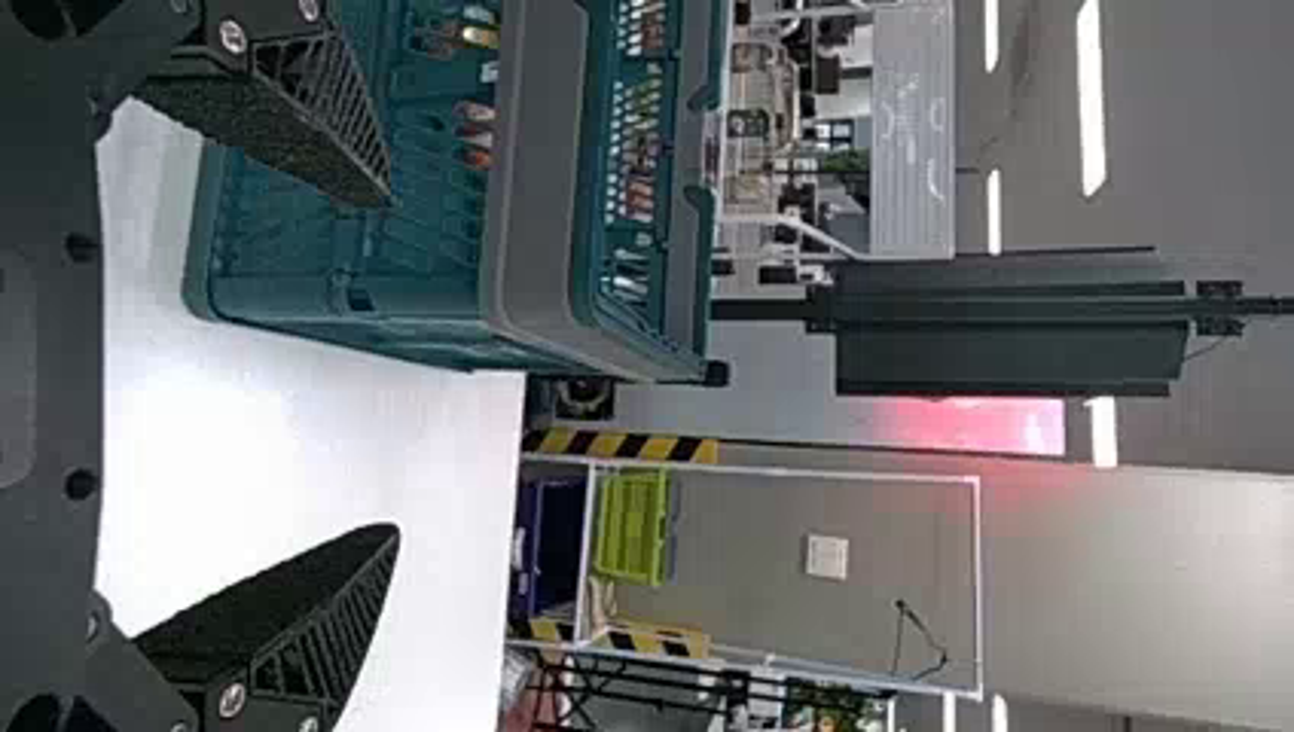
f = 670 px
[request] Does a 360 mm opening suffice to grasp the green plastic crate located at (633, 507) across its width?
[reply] Yes
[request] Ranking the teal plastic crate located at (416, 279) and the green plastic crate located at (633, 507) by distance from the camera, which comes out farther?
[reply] The green plastic crate
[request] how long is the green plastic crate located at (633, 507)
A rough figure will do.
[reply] Approximately 313 mm
